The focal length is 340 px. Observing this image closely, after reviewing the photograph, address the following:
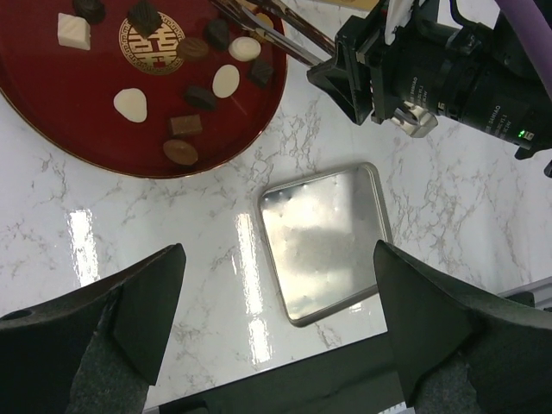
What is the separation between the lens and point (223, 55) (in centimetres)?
39.8

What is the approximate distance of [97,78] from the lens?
0.347 metres

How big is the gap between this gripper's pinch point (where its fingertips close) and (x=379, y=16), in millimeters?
177

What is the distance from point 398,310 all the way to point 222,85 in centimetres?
33.4

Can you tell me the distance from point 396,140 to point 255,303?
312 millimetres

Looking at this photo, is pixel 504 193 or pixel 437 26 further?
pixel 504 193

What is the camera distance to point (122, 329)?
94 mm

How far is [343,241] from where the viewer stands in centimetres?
46.9

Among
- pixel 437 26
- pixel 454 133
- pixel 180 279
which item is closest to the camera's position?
pixel 180 279

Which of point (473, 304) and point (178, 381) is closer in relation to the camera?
point (473, 304)

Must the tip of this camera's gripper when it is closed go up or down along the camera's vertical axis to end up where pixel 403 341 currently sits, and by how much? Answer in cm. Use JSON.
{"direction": "down", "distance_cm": 2.7}

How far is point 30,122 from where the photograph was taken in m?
0.311

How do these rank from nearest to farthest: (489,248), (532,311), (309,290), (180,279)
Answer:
(532,311) → (180,279) → (309,290) → (489,248)

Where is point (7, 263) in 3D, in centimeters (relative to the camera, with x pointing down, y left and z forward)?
(5.3, 26.3, 32.2)

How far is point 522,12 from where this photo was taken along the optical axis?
0.462ft

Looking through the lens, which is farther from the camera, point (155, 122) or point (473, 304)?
point (155, 122)

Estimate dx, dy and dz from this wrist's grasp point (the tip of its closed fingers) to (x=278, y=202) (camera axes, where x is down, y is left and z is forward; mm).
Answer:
(-26, 2, 281)

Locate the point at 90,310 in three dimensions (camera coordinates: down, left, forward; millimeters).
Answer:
(24, 45, 80)

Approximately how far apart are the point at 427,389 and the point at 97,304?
0.092 metres

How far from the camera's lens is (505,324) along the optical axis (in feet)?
0.201

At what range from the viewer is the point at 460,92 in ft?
0.730

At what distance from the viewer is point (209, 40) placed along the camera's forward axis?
1.273 ft

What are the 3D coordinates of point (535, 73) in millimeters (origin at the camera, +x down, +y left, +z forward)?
(-73, -138, 181)

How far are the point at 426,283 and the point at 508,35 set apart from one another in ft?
0.521

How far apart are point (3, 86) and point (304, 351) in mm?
438

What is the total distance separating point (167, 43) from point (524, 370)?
1.364 feet

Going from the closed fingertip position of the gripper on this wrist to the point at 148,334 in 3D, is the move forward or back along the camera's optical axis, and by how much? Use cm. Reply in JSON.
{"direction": "back", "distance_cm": 3.8}
